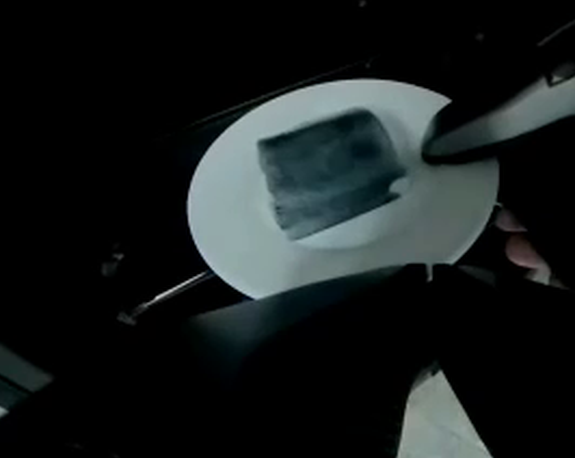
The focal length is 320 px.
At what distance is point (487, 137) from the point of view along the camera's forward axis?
0.358 ft

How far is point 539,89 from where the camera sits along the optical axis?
0.08 meters

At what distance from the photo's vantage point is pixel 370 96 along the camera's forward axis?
177mm

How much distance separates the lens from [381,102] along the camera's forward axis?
6.79 inches

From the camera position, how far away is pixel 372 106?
0.570 ft

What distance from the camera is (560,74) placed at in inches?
2.89

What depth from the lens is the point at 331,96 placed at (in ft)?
0.60

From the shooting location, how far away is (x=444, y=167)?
13.8 cm
